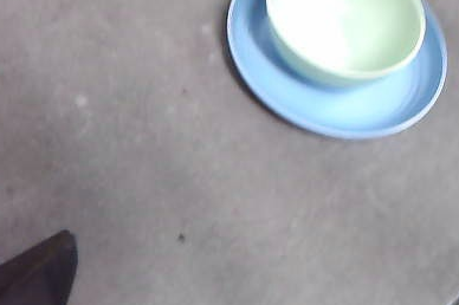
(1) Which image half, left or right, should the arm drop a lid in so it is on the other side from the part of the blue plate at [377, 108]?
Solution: Left.
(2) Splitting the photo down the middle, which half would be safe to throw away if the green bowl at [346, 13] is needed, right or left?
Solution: Left.
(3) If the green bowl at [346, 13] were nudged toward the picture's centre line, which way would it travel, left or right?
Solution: Left.
